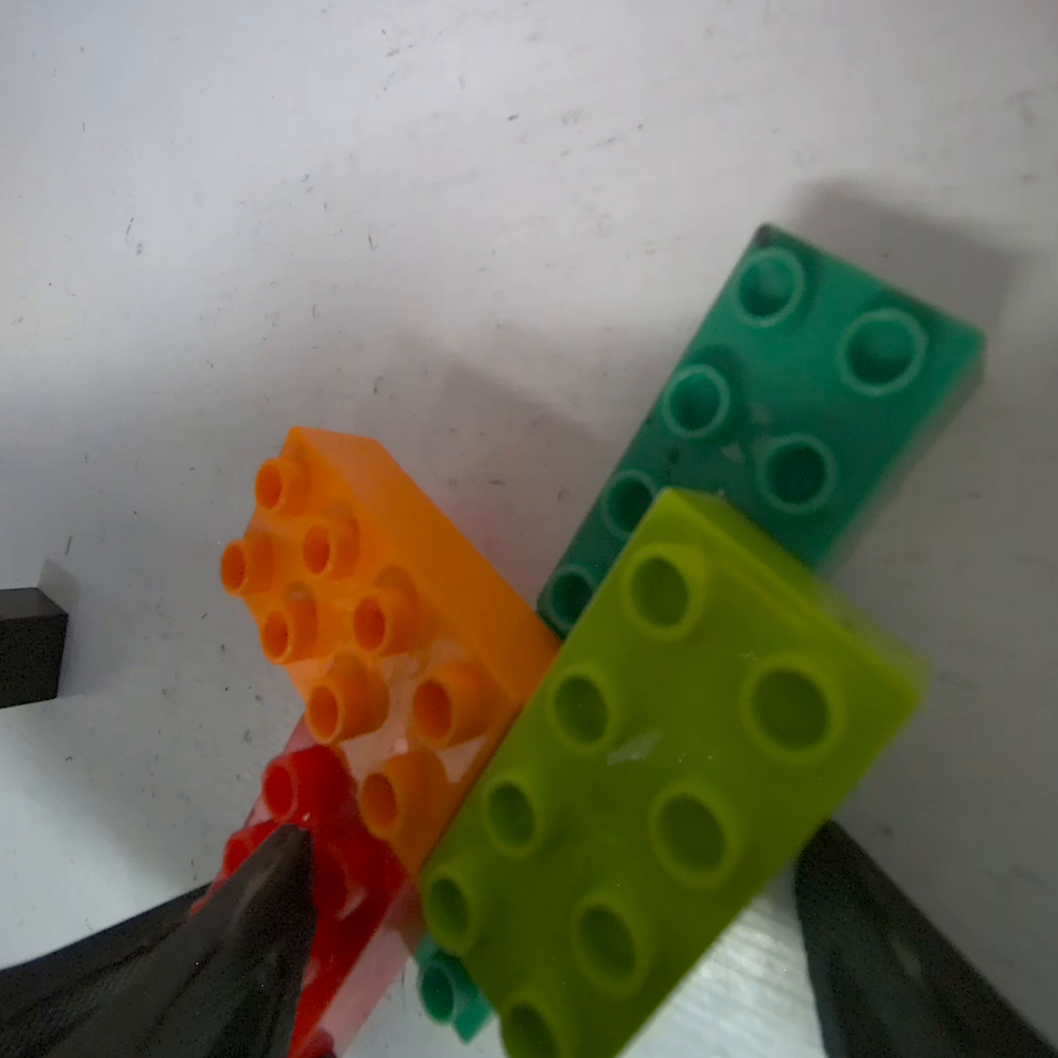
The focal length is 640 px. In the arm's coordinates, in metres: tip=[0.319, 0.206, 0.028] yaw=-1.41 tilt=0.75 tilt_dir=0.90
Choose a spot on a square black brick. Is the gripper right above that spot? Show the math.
Square black brick: at (11, 646)
Going straight down, the gripper lands at: (564, 858)
Offset right in the picture ~ -0.233 m
Offset up in the picture ~ 0.009 m
Picture right, in the arm's axes = (cos(yaw), sin(yaw)) = (cos(-1.41), sin(-1.41)) = (0.160, -0.987)
Picture up, in the arm's axes = (-sin(yaw), cos(yaw)) = (0.987, 0.160)
Move = offset right * picture right + offset up * picture up = -0.233 * (0.160, -0.987) + 0.009 * (0.987, 0.160) = (-0.028, 0.231) m
New position = tip + move = (0.319, 0.206) + (-0.028, 0.231) = (0.291, 0.437) m
Length of the move = sqrt((-0.028)**2 + 0.231**2) = 0.233 m
Lined up (within 0.02 m)? 0.233 >= 0.02, so no
